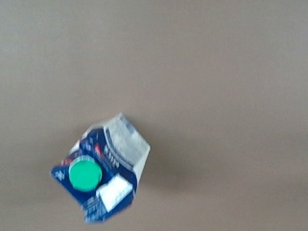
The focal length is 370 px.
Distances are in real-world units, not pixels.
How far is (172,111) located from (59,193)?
0.22 meters

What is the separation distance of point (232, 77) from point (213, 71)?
30 mm

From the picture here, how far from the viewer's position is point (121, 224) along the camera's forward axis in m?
0.60

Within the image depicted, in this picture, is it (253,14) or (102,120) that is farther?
(102,120)

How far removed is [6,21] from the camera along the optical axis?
0.57m

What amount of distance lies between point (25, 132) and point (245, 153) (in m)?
0.34

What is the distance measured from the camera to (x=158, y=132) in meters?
0.57

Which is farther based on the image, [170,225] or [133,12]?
[170,225]

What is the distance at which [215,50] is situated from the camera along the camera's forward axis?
552 millimetres

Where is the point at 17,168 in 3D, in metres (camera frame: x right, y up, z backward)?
(-0.209, -0.082, -0.598)

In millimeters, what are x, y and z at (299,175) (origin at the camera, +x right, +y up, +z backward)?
(233, -97, -568)

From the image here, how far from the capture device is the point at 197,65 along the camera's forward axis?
1.828ft

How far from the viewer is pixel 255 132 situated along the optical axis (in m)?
0.56

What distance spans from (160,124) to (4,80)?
240 millimetres

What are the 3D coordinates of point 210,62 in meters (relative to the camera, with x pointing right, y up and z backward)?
(0.086, 0.079, -0.556)

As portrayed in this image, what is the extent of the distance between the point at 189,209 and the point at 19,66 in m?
0.34

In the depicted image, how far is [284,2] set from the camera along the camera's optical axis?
0.54m

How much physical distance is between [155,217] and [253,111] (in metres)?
0.23

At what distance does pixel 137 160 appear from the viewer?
1.659 ft

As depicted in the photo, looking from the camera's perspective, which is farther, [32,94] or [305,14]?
[32,94]

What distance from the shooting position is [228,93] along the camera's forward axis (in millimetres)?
559
